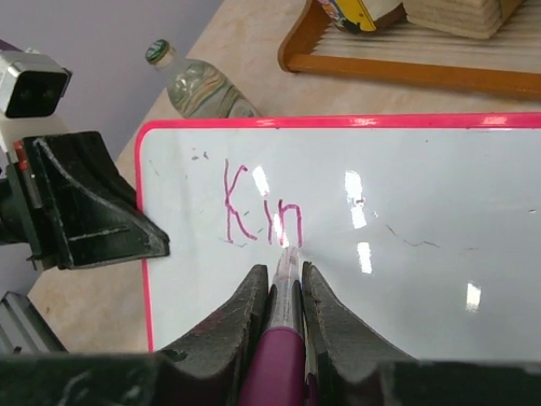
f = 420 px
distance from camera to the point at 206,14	81.9 cm
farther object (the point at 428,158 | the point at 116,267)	the point at 116,267
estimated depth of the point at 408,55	45.1 cm
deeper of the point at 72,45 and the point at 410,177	the point at 72,45
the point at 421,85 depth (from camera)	42.1 cm
